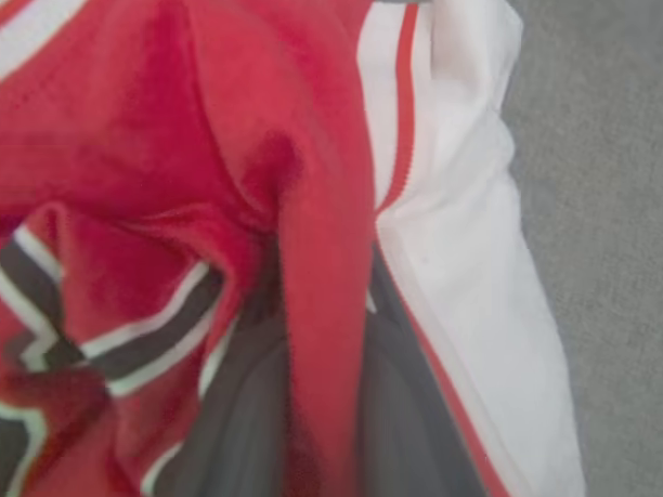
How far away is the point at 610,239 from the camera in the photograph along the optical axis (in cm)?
18.6

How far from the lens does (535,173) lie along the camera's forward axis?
181mm

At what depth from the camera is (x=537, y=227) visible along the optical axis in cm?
17.7

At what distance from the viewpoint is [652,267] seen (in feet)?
0.626

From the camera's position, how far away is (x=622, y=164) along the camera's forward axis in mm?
195

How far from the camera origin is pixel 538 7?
19.9 cm

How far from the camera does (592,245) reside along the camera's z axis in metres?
0.183

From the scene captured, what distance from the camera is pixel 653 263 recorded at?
0.191 m

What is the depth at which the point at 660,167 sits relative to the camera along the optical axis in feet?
0.664
